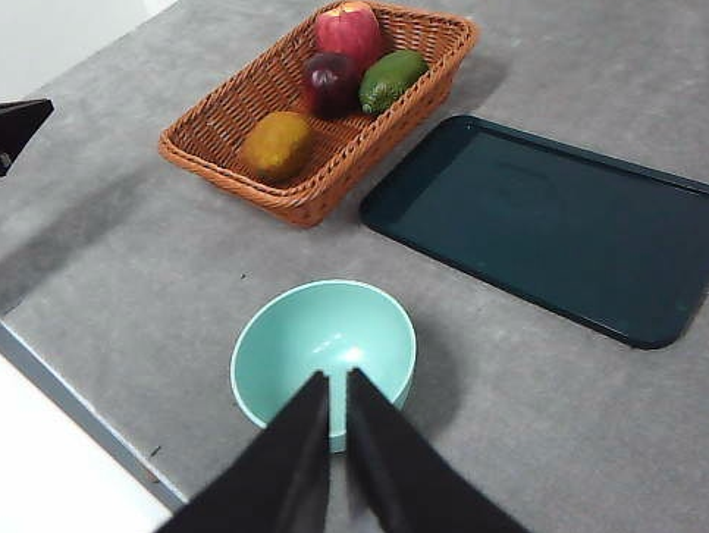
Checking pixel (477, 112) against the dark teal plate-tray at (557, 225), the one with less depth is the dark teal plate-tray at (557, 225).
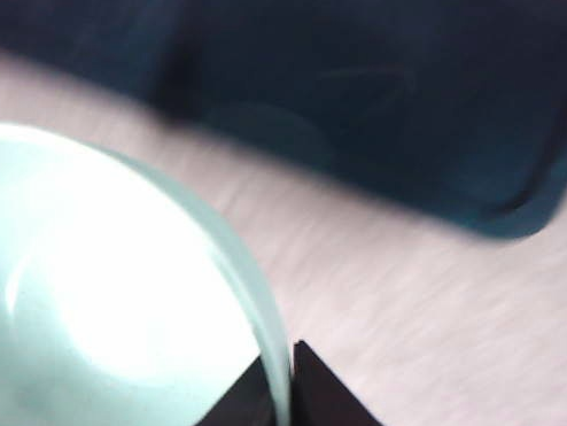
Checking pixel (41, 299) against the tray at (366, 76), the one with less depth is pixel (41, 299).
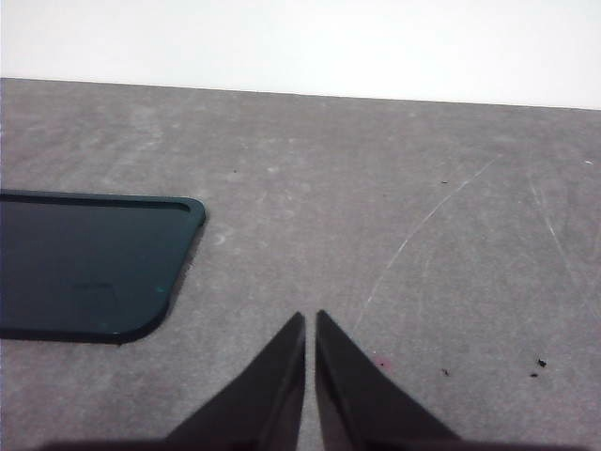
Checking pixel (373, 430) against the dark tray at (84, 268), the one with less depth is pixel (373, 430).
